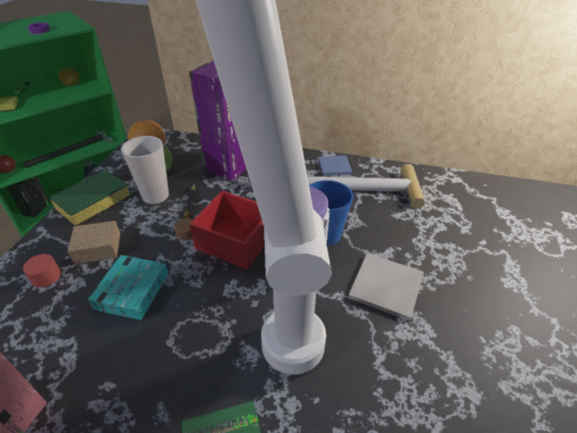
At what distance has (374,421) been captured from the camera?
46.5cm

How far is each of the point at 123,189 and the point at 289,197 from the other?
526mm

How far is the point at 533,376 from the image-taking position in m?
0.507

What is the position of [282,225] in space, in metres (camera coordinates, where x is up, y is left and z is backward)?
(-0.008, 0.005, -0.354)

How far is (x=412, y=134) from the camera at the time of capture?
1003 mm

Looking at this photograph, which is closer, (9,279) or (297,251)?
(297,251)

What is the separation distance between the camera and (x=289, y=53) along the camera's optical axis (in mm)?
943

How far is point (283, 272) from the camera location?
0.381m

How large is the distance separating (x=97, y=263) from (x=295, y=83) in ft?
2.052

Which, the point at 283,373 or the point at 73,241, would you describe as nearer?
the point at 283,373

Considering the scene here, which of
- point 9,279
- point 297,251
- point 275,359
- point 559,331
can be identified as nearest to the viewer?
point 297,251

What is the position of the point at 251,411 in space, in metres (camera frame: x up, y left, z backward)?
(-0.232, 0.043, -0.471)

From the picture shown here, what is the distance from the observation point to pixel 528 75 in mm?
851

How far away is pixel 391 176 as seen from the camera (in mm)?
827

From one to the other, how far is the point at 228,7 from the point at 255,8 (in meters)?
0.016

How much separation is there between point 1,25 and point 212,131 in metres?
1.211

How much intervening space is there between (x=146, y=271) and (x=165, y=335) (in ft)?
0.342

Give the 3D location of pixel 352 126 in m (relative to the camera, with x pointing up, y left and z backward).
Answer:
(0.232, -0.164, -1.028)

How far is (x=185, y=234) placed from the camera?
0.673 metres

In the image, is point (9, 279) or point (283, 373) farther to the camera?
point (9, 279)

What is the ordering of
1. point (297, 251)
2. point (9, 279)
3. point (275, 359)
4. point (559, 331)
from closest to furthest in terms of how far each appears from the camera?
point (297, 251), point (275, 359), point (559, 331), point (9, 279)

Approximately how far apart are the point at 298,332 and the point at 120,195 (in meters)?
0.470

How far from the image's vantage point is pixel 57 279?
617 millimetres
